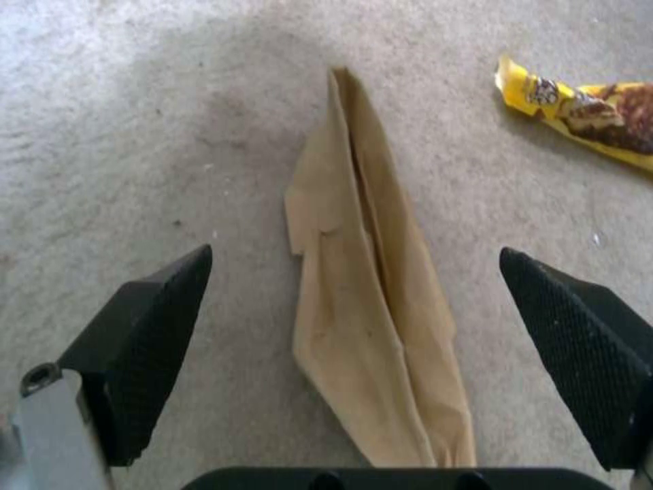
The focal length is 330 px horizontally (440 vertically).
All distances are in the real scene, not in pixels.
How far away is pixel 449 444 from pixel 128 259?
202mm

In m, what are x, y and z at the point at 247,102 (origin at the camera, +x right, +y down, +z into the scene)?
(-0.065, -0.091, 0.281)

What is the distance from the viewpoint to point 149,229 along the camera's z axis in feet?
0.72

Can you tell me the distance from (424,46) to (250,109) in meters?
0.20

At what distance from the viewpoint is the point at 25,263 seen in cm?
19.7

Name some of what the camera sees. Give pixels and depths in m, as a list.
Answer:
- carpet (136,136): 0.251 m

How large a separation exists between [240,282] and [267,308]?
0.071 feet

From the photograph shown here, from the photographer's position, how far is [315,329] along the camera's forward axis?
0.20 metres

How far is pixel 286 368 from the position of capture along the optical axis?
19.5cm

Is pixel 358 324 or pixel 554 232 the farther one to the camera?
pixel 554 232

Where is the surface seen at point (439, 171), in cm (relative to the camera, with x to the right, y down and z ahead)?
(9.4, -4.6, 27.4)

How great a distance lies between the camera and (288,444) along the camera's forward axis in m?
0.18

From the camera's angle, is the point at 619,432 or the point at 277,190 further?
the point at 277,190

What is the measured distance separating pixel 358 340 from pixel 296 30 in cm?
25.2

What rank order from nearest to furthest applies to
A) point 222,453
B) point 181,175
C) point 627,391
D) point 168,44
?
1. point 627,391
2. point 222,453
3. point 181,175
4. point 168,44

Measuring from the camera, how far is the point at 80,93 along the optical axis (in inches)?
10.28

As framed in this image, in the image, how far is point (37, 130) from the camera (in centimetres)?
24.1

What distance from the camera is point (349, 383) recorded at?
0.19m
